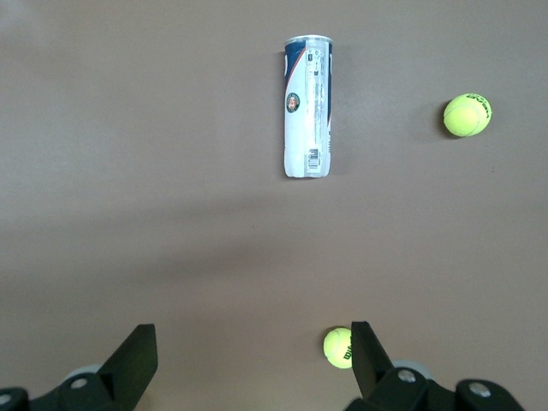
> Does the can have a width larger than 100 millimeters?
No.
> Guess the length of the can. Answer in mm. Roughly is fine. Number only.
211
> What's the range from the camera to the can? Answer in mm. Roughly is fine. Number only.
493
